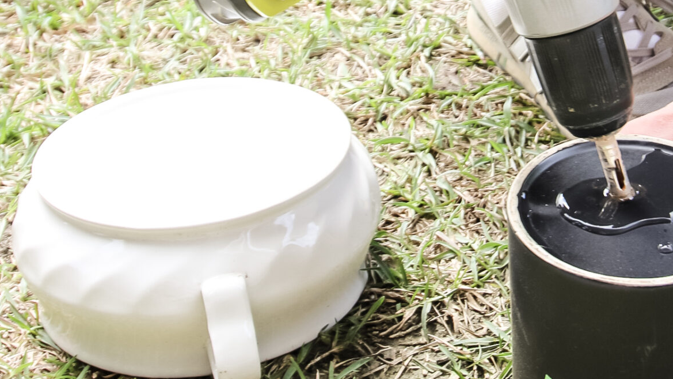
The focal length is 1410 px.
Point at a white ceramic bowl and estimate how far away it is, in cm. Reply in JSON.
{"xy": [197, 228], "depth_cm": 64.8}
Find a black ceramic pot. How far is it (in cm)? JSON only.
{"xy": [622, 338], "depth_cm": 55.7}
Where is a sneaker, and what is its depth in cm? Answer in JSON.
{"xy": [639, 33], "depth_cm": 89.0}
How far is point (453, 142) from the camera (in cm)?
85.7
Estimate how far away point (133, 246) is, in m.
0.655
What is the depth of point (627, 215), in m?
0.594
